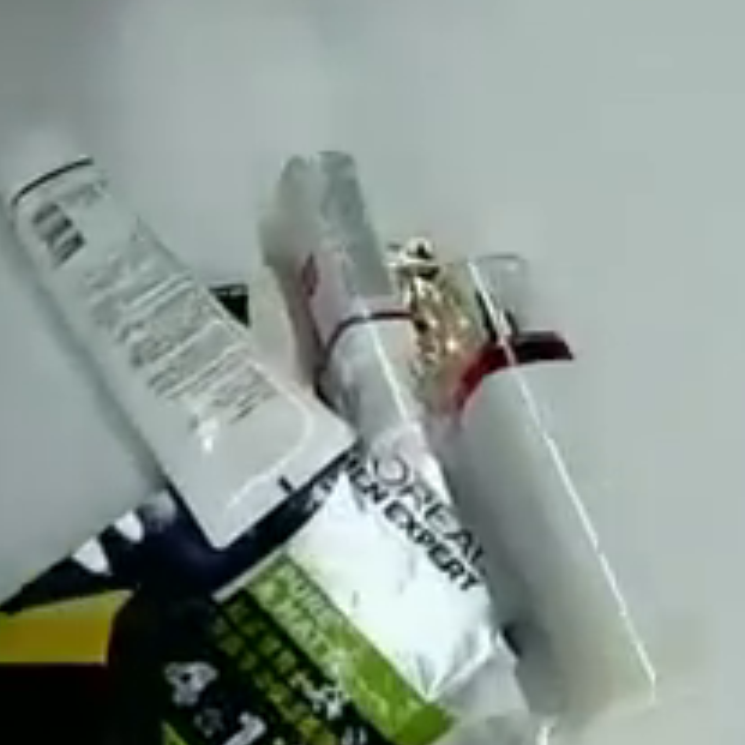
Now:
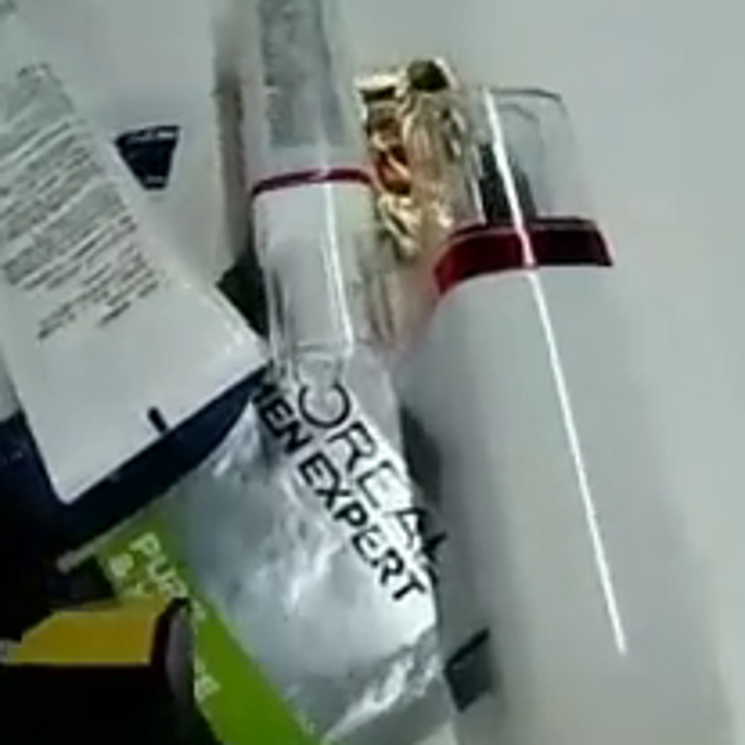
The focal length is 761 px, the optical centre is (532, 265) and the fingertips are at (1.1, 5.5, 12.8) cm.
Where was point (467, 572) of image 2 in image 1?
[504, 569]
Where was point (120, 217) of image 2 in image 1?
[237, 347]
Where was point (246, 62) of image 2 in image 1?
[310, 238]
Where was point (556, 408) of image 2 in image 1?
[552, 450]
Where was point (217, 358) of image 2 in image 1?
[321, 442]
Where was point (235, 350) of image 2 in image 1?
[333, 437]
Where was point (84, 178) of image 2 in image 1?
[205, 318]
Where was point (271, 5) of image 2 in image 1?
[323, 197]
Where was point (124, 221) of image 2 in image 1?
[241, 349]
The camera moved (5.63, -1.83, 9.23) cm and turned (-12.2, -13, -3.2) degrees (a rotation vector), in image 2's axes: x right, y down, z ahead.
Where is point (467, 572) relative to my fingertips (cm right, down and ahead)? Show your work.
Match in image 1: (504, 569)
Lens distortion: large, but it mostly cancels out here
Without the rotation = (504, 569) rotated by (12.2, 13, 3.2) degrees = (664, 399)
Shift in x = 664 - 467 = 197 px
Pixels from centre = 664 - 532 = 132 px
Depth = (focal length * move right - pixels from centre * move ahead) / shift = (761 * 5.63 - 132 * 9.23) / 197 = (4284.43 - 1218.36) / 197 = 3066.07 / 197 = 15.6 cm
Right of the camera: about -1.4 cm
Down from the camera: about 6.7 cm
From the fingertips = (right, down, depth) - fingertips = (-1.4, 6.7, 15.6) - (1.1, 5.5, 12.8) = (-2.5, 1.2, 2.8) cm
Between the fingers? no
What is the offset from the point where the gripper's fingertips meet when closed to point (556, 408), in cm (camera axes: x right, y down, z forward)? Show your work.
Match in image 1: (552, 450)
Lens distortion: small
Without the rotation = (552, 450) rotated by (12.2, 13, 3.2) degrees = (720, 293)
Shift in x = 720 - 556 = 164 px
Pixels from centre = 720 - 532 = 188 px
Depth = (focal length * move right - pixels from centre * move ahead) / shift = (761 * 5.63 - 188 * 9.23) / 164 = (4284.43 - 1735.24) / 164 = 2549.19 / 164 = 15.5 cm
Right of the camera = (x - centre x) * depth / focal length = (556 - 532) * 15.5 / 761 = 0.5 cm
Down from the camera = (y - centre y) * depth / focal length = (408 - 265) * 15.5 / 761 = 2.9 cm
From the fingertips = (right, down, depth) - fingertips = (0.5, 2.9, 15.5) - (1.1, 5.5, 12.8) = (-0.6, -2.6, 2.7) cm
Between the fingers? no
